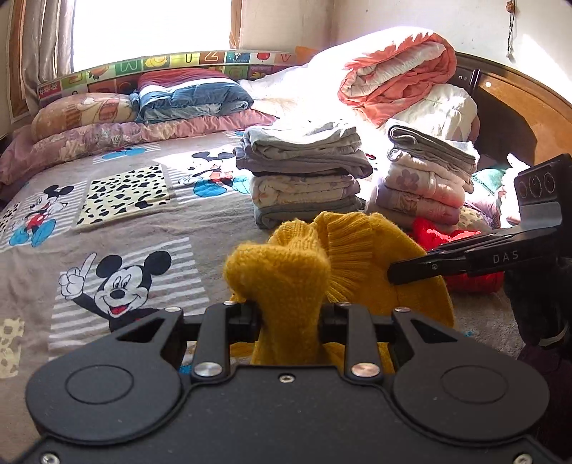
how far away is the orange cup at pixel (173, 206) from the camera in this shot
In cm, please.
no orange cup in view
